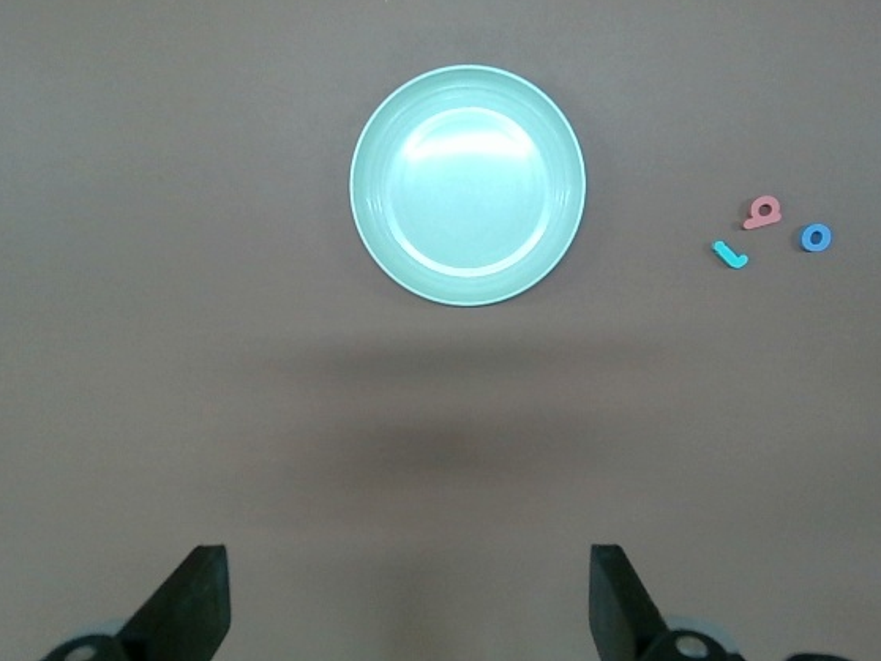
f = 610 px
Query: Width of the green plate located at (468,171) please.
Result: 19.6 centimeters.
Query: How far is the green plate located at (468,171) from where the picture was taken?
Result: 52.7 centimeters.
